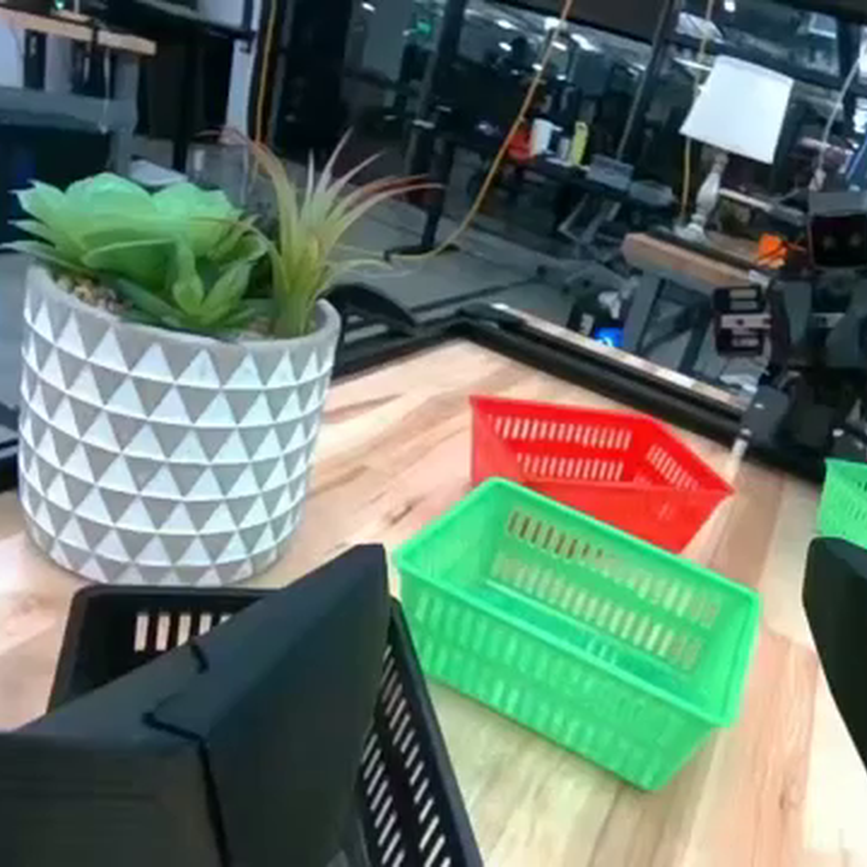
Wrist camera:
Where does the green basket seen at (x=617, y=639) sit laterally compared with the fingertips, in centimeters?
right by 3.8 cm
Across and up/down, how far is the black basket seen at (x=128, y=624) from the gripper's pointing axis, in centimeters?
left by 15.0 cm, down by 9.8 cm
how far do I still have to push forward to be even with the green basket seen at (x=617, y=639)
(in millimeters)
257 mm
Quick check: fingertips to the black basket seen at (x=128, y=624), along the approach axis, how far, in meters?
0.137 m
